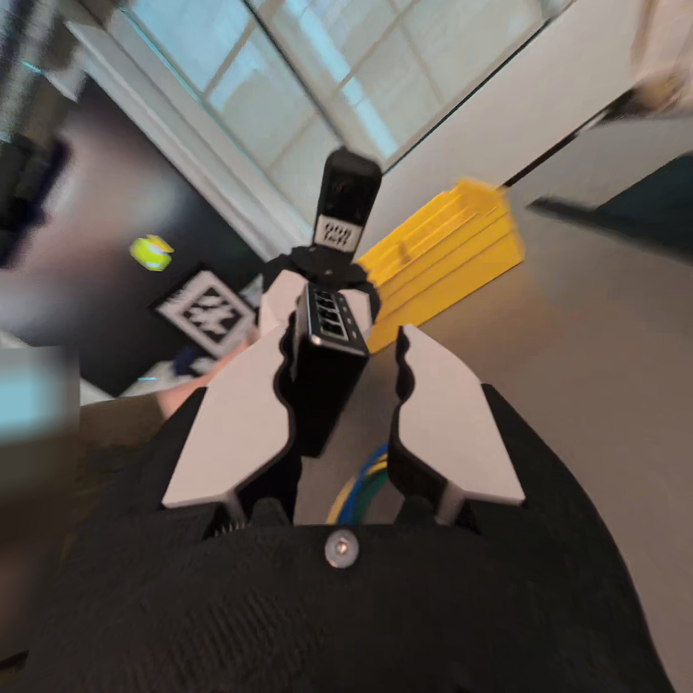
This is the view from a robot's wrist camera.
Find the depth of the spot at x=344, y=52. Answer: 2.15 m.
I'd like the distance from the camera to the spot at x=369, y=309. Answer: 0.23 m.
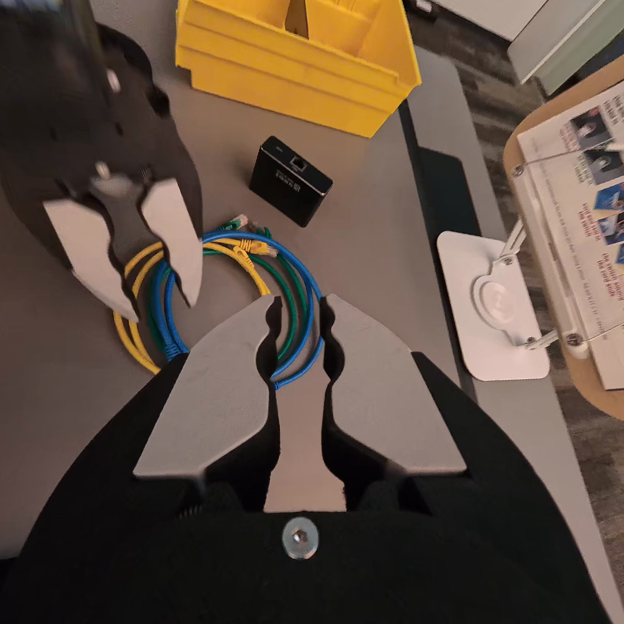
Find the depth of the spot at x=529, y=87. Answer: 2.73 m.
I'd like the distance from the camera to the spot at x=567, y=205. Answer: 0.32 m.
